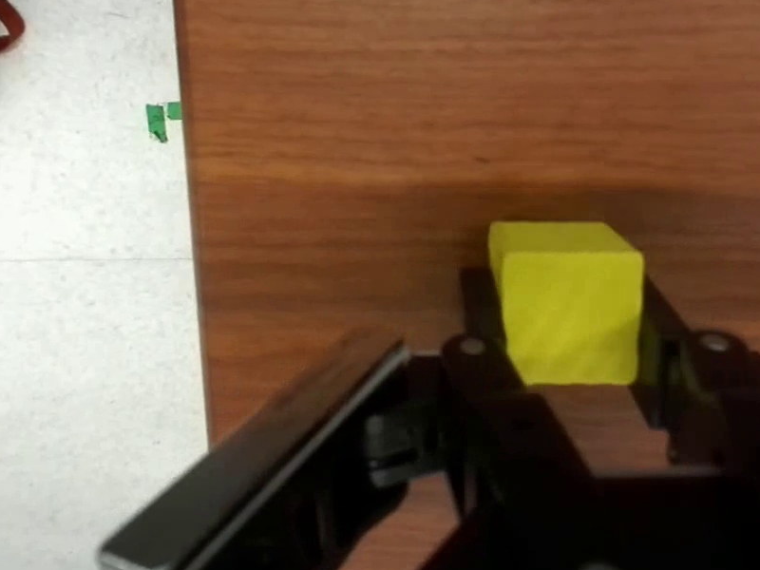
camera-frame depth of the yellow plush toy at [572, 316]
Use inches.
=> 5.6 inches.
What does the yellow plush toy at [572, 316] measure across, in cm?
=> 2.9 centimeters.
